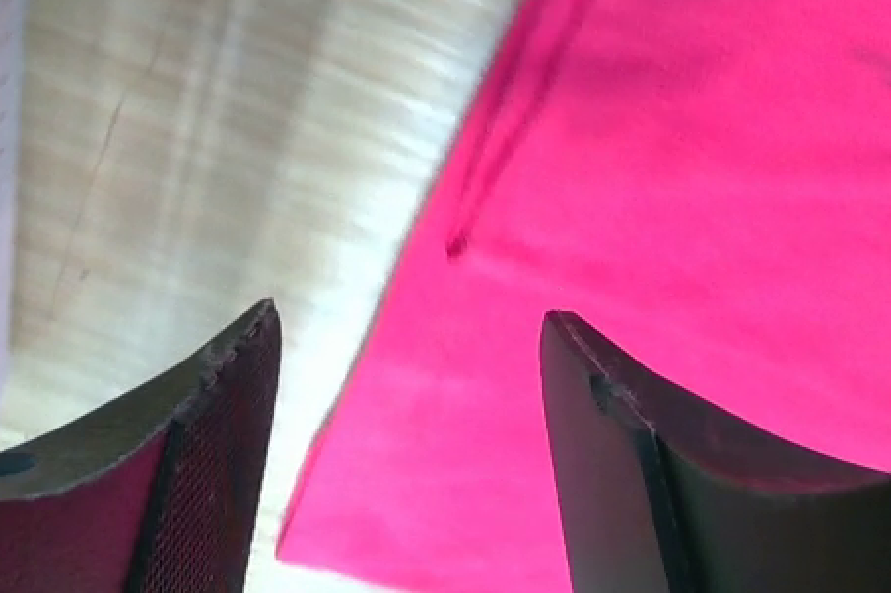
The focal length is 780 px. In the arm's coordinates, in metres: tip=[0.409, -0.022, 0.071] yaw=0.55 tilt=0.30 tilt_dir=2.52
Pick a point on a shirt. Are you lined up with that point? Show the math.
Shirt: at (748, 148)
Going straight down, the gripper lands at: (444, 178)
Error right in the picture ≈ 0.071 m
Error up in the picture ≈ 0.015 m
Picture right, in the arm's axes = (cos(yaw), sin(yaw)) = (cos(0.55), sin(0.55)) = (0.853, 0.523)
Picture up, in the arm's axes = (-sin(yaw), cos(yaw)) = (-0.523, 0.853)
Move = error right · picture right + error up · picture up = 0.071 · (0.853, 0.523) + 0.015 · (-0.523, 0.853) = (0.053, 0.050) m
Target = tip + move = (0.409, -0.022) + (0.053, 0.050) = (0.462, 0.028) m
Length of the move = √(0.053² + 0.050²) = 0.073 m
Lined up (within 0.02 m)? 0.073 ≥ 0.02, so no
